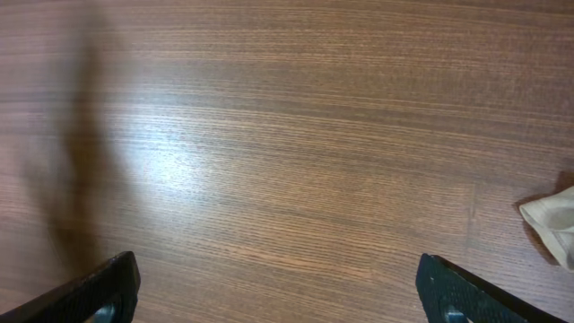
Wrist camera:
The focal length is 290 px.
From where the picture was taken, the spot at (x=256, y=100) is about 30.8 centimetres away.
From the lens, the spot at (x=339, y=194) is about 27.8 centimetres away.
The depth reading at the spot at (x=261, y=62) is 31.3 centimetres.
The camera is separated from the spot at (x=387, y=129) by 27.8 centimetres.
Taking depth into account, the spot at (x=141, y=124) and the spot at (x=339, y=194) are 23.4 centimetres apart.
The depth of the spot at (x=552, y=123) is 25.2 centimetres.
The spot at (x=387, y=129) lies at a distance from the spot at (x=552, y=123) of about 13.8 centimetres.
